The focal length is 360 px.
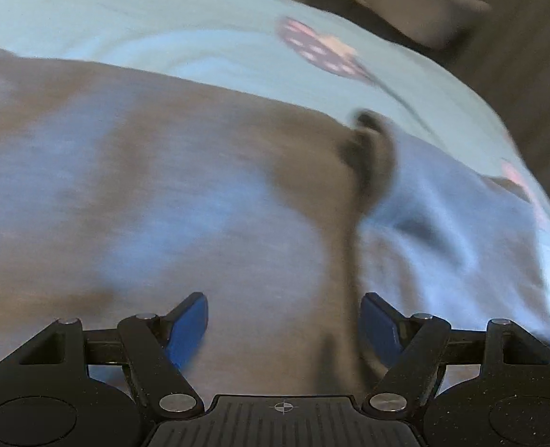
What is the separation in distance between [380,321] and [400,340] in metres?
0.016

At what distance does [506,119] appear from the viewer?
1200 millimetres

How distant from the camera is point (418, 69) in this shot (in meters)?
0.571

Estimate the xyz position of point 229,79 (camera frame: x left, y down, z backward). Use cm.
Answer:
(4.4, -13.8, -32.3)

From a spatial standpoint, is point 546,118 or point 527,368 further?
point 546,118

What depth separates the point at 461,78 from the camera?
4.678 feet

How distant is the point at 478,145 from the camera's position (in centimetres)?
50.5

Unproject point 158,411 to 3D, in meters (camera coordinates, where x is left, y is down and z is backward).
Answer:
(0.023, 0.036, -0.060)

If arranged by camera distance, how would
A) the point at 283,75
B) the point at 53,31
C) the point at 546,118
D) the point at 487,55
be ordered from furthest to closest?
the point at 487,55, the point at 546,118, the point at 283,75, the point at 53,31

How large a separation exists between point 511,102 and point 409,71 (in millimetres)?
1001

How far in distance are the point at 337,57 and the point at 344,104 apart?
0.112 meters

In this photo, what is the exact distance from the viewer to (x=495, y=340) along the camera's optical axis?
7.7 centimetres

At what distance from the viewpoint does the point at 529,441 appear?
4.2cm

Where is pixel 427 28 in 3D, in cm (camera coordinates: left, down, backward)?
(-60.6, -77.7, -119.4)

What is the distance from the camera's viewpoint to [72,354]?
73 millimetres

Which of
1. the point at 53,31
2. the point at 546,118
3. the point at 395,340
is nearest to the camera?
the point at 395,340

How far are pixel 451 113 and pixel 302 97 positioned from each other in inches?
12.35

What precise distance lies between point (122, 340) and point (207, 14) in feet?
1.360

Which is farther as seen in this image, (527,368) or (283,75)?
(283,75)

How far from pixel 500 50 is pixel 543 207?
1.123m

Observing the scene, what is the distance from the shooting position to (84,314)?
0.455 ft

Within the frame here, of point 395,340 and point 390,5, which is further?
point 390,5

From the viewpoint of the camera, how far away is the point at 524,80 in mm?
1109
